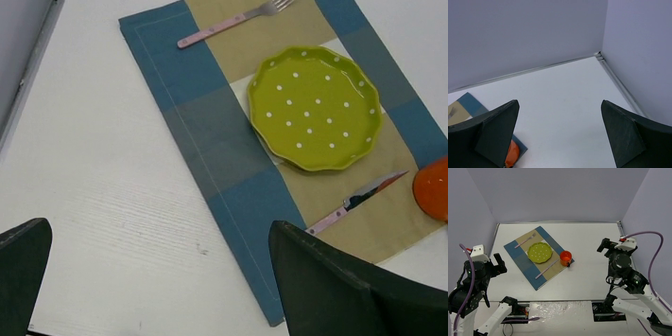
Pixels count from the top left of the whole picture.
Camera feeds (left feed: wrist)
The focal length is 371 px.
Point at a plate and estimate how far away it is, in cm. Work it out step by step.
Location: (314, 107)
Edge pixels: (248, 109), (380, 109)
Span in the image = 380 - 248 = 132 px
True span: about 18.9 cm
Depth = focal length * true span / span in the image = 371 * 18.9 / 132 = 53.1 cm
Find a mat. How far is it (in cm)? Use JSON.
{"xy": [202, 132], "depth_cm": 51.2}
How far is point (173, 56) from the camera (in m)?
0.543
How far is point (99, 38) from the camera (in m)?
0.546
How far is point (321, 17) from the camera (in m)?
0.574
